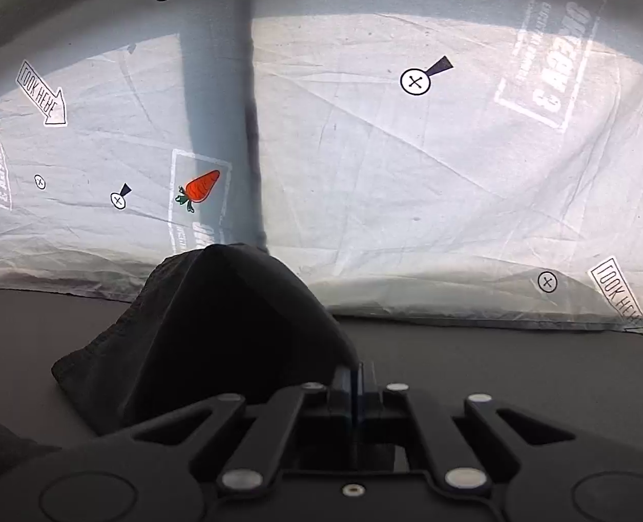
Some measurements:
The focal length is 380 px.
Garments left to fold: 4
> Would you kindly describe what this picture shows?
A dark gripper is close to a bunched-up piece of black fabric on a grey surface, with a white sheet printed with small drawings and lettering behind it.
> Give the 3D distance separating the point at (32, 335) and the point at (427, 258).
Roughly 56.4 centimetres.
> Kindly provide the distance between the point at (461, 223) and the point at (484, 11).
~24.6 centimetres
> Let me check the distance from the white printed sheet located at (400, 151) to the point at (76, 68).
Just about 46.0 centimetres.
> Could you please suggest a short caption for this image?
Gripper reaching toward black fabric
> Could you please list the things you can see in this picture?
Printed white sheet, black cloth, dark gripper, grey surface
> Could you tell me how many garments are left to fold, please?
There are 4 garments left to fold.
